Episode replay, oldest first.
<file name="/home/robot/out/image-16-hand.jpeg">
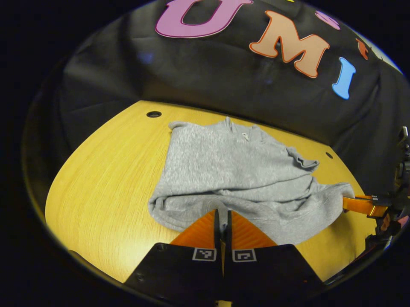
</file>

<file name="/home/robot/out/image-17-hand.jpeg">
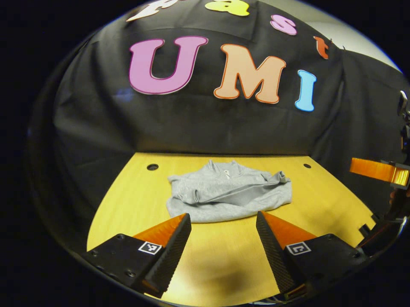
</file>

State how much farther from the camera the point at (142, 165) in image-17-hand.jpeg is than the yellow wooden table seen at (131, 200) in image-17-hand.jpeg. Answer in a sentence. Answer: With the yellow wooden table seen at (131, 200) in image-17-hand.jpeg set to zero depth, the point at (142, 165) in image-17-hand.jpeg sits at 7.5 in.
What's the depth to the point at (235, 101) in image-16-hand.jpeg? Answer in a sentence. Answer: The point at (235, 101) in image-16-hand.jpeg appears at a camera distance of 18.6 in.
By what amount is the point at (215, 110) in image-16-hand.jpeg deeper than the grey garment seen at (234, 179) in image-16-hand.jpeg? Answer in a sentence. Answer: Along the optical axis, the point at (215, 110) in image-16-hand.jpeg is offset behind the grey garment seen at (234, 179) in image-16-hand.jpeg by 11.4 in.
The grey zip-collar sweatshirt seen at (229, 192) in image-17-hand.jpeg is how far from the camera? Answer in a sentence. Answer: The estimated depth of the grey zip-collar sweatshirt seen at (229, 192) in image-17-hand.jpeg from the camera is 15.3 in.
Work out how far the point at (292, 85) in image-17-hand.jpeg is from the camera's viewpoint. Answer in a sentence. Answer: The picture puts the point at (292, 85) in image-17-hand.jpeg at a depth of 19.1 in.
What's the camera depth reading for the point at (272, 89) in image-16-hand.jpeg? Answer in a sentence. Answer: The distance from the camera to the point at (272, 89) in image-16-hand.jpeg is 16.2 in.
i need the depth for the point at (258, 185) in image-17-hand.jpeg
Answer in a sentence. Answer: From the lens, the point at (258, 185) in image-17-hand.jpeg is about 16.0 in away.
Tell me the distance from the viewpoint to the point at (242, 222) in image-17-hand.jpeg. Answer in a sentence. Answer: The point at (242, 222) in image-17-hand.jpeg is at a depth of 12.7 in.
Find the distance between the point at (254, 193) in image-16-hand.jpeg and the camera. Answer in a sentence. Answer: The point at (254, 193) in image-16-hand.jpeg sits 8.6 in from the camera.
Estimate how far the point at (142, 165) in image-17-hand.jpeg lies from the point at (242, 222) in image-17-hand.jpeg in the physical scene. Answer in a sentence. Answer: From the point at (242, 222) in image-17-hand.jpeg to the point at (142, 165) in image-17-hand.jpeg it is 19.0 in.
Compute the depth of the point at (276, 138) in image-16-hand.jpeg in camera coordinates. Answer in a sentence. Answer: The point at (276, 138) in image-16-hand.jpeg sits 18.2 in from the camera.
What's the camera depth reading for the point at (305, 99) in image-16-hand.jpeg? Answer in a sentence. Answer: The picture puts the point at (305, 99) in image-16-hand.jpeg at a depth of 15.9 in.
